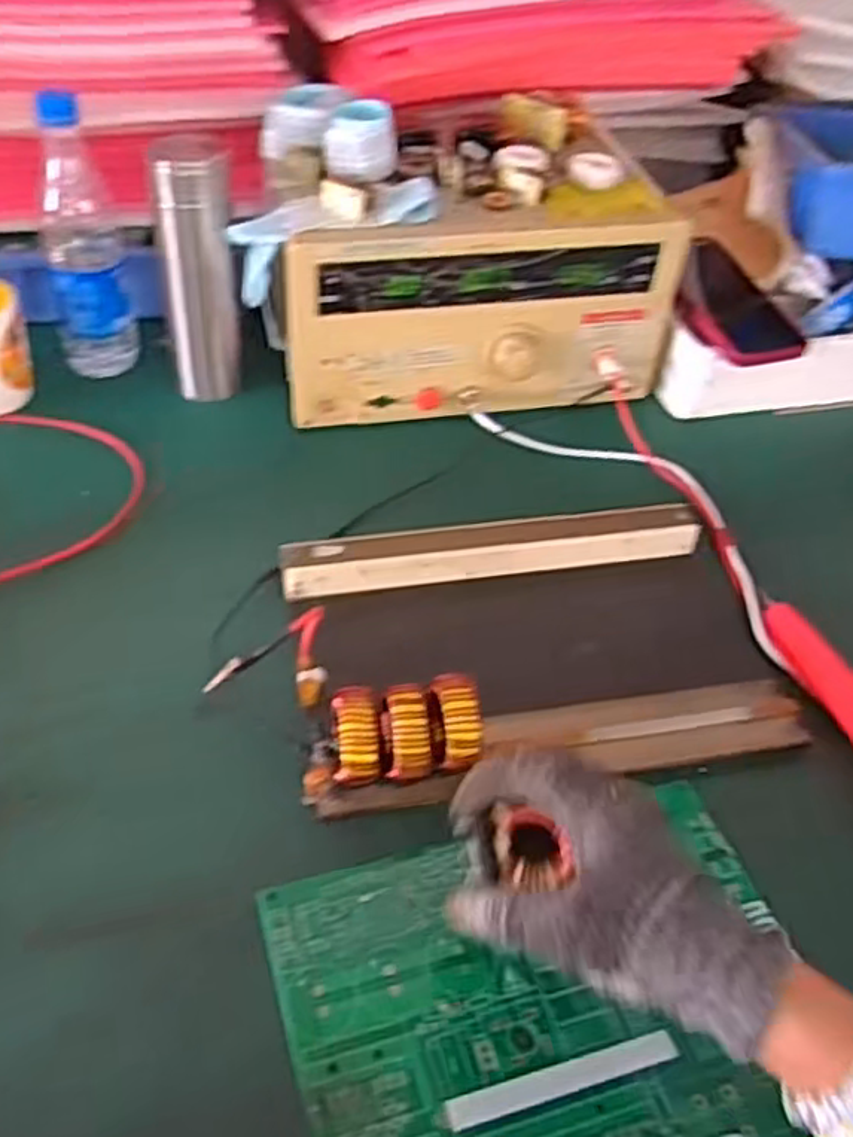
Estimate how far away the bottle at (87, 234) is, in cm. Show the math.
Edges: (51, 89), (108, 378)
Real span across the view ≈ 24.7 cm
Span in the image = sqrt((108 - 51)^2 + (378 - 89)^2) = 295 px
Focal length ≈ 920 px
Depth = focal length * real span / span in the image = 920 * 24.7 / 295 = 77.0 cm
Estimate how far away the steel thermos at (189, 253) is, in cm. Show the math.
Edges: (185, 135), (207, 402)
Real span across the view ≈ 22.4 cm
Span in the image = sqrt((207 - 185)^2 + (402 - 135)^2) = 268 px
Depth = focal length * real span / span in the image = 920 * 22.4 / 268 = 76.9 cm
